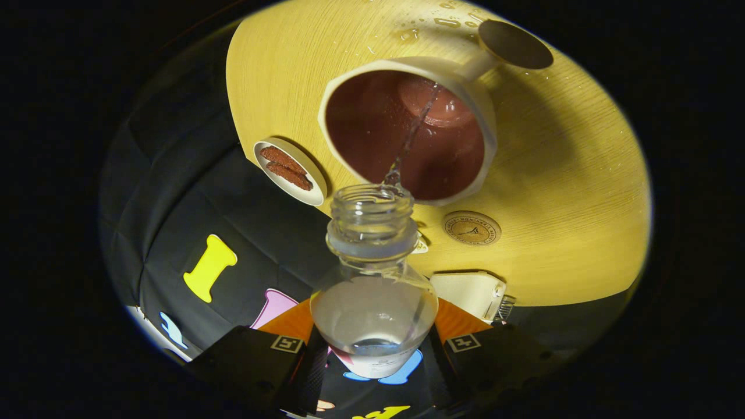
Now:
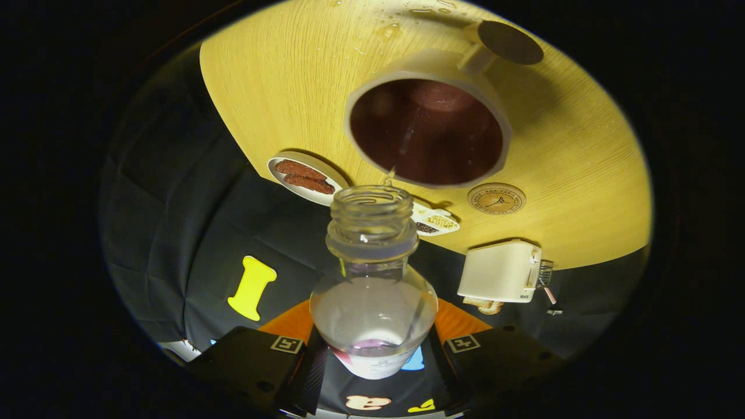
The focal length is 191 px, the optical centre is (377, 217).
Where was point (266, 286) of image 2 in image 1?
[224, 269]
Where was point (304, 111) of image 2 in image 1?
[302, 101]
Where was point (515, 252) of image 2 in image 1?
[479, 283]
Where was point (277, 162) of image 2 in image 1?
[264, 147]
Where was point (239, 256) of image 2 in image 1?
[205, 233]
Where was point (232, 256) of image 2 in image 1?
[198, 232]
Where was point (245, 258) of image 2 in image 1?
[210, 236]
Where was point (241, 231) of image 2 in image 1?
[213, 208]
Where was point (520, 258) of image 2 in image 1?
[483, 290]
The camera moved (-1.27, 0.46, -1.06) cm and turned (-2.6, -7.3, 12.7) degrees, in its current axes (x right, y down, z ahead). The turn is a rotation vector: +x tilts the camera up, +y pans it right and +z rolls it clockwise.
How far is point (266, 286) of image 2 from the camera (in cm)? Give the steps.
In image 1: (224, 269)
Lens distortion: too large to triangulate
Estimated depth ≈ 60.0 cm
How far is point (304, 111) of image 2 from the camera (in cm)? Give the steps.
In image 1: (302, 101)
Lens distortion: too large to triangulate
Estimated depth ≈ 21.9 cm
